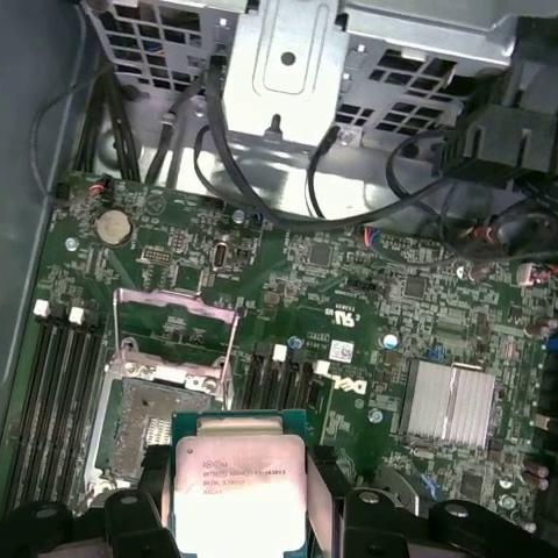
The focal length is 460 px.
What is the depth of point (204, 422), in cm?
15.4
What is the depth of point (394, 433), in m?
0.265
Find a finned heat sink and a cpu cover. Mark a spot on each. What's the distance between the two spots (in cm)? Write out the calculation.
Finned heat sink: pixel (446, 401), depth ≈ 25.4 cm
Cpu cover: pixel (172, 324), depth ≈ 27.1 cm
Offset in the image plane ≈ 15.9 cm
Depth offset = 27.1 - 25.4 = 1.7 cm
Straight-line distance = sqrt(offset in the image plane^2 + depth offset^2) = sqrt(15.9^2 + 1.7^2) = 16.0 cm
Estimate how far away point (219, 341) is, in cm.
27.0
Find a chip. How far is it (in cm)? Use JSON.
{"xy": [234, 484], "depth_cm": 15.0}
